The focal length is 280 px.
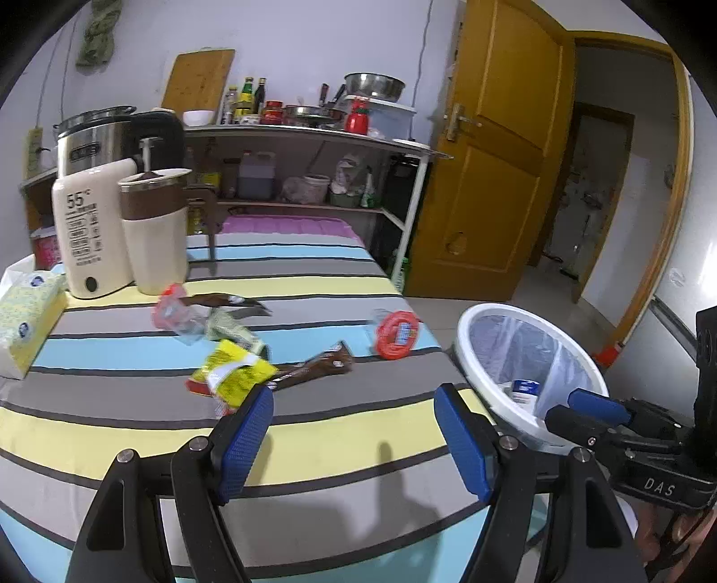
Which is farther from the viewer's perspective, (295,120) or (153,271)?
(295,120)

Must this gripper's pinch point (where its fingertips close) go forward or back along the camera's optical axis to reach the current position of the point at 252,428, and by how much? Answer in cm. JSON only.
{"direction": "back", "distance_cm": 4.1}

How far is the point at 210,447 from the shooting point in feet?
0.228

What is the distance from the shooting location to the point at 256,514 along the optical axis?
11.9 cm

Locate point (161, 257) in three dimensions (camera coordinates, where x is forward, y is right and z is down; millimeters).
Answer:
(244, -211, -61)

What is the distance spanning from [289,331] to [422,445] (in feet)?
0.517

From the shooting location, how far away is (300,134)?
78.7 cm

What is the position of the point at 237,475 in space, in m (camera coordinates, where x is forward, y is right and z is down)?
(0.071, -0.037, 0.052)

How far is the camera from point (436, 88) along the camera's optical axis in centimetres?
104.4

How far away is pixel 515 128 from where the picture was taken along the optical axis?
0.929m

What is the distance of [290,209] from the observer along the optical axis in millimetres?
1203

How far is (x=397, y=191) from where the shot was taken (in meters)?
1.187

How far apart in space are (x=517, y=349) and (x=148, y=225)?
1.755 feet

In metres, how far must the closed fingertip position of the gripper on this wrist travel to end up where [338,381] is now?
0.092

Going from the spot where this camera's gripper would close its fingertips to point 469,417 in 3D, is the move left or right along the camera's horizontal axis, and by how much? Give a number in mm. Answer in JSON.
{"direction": "right", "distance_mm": 41}

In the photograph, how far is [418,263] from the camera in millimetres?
1289

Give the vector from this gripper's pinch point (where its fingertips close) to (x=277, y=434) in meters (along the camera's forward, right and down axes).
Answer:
(0.038, -0.052, 0.047)

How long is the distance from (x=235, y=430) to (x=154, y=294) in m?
0.273

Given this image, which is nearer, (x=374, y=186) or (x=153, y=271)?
(x=153, y=271)

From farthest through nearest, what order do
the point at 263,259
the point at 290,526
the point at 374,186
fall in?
the point at 374,186 > the point at 263,259 > the point at 290,526

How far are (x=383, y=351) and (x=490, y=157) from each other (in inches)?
48.80

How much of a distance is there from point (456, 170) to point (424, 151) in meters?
0.287

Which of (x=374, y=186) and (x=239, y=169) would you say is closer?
(x=239, y=169)

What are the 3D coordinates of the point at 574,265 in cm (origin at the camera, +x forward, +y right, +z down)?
(268.5, 284.4, -61.8)

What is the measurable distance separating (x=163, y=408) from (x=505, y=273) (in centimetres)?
169.3

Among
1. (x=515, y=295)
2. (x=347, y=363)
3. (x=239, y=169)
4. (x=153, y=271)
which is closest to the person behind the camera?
(x=347, y=363)

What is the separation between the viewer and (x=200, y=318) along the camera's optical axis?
0.227 metres
